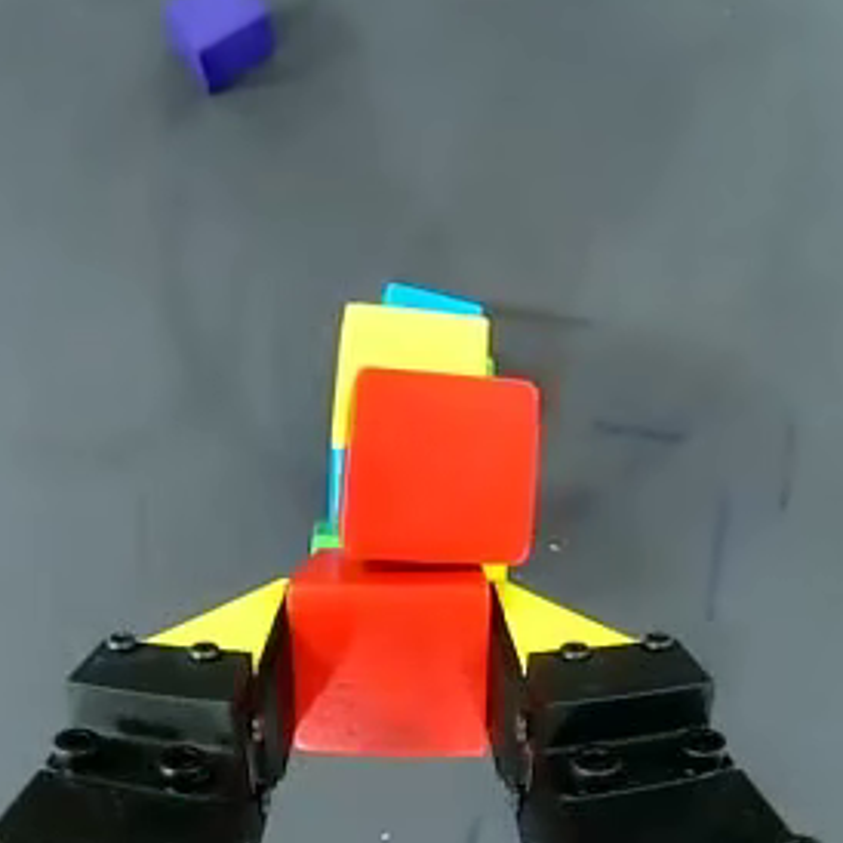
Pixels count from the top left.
Which edge of the image, right or left, should be trimmed inward to remove the purple cube located at column 219, row 19 while keeping the small red plastic cube located at column 444, row 444?
Left.
If depth is the z coordinate along the optical axis, pointing away from the lens, is the depth of the purple cube located at column 219, row 19 higher than that of the yellow cube located at column 383, row 336?
Yes.
If both were identical tools, which would look smaller to this wrist camera, the purple cube located at column 219, row 19 or the yellow cube located at column 383, row 336?
The purple cube.
Which side border of the image, right or left, has less space between it and the purple cube located at column 219, row 19?
Left.
